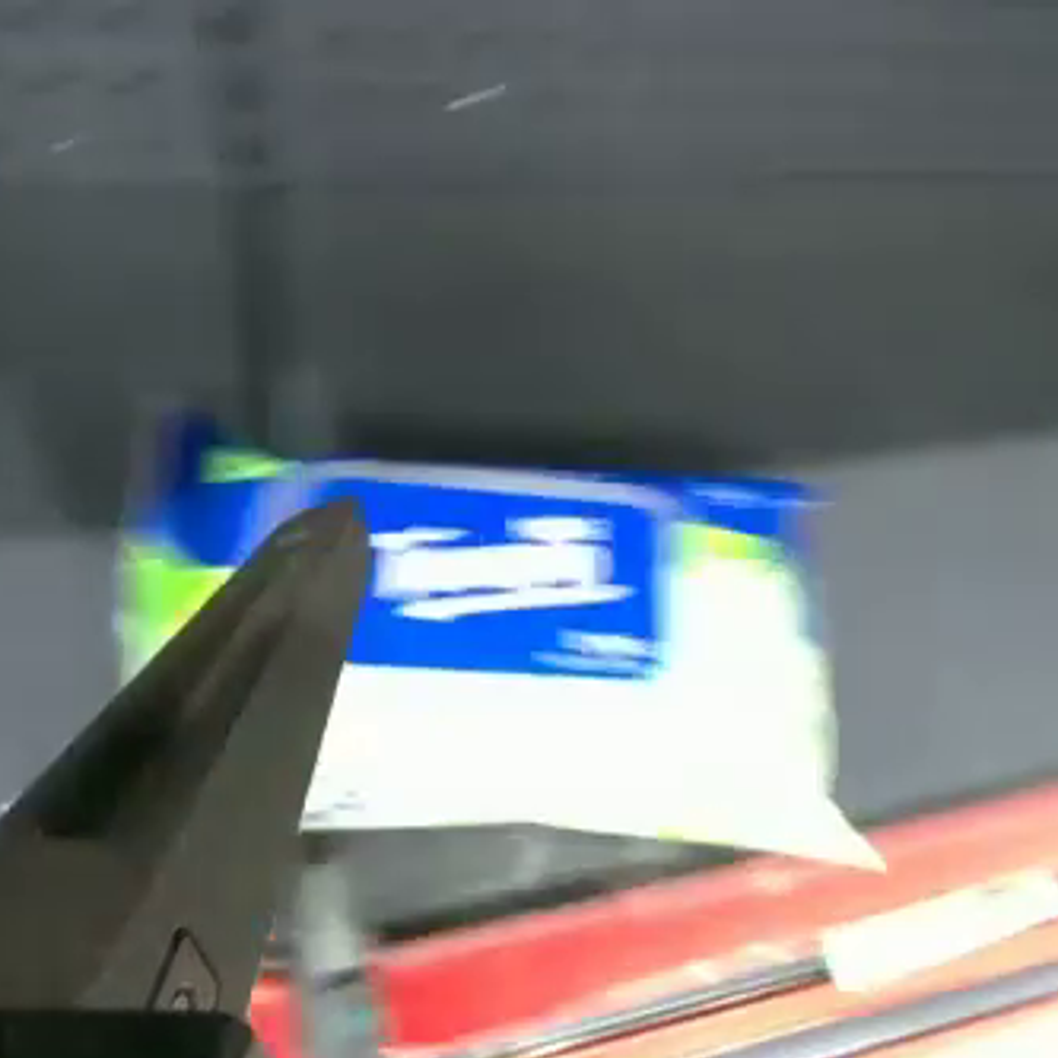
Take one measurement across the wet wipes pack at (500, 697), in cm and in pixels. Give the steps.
Actual size ≈ 9.7 cm
Endpoints: (489, 822), (521, 471)
Size in pixels = sqrt((521 - 489)^2 + (822 - 471)^2) = 352 px
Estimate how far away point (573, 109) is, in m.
0.42
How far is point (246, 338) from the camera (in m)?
0.36
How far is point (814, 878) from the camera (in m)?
0.32
